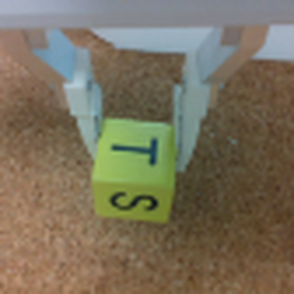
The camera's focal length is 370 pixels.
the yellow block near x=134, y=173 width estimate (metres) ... 0.035
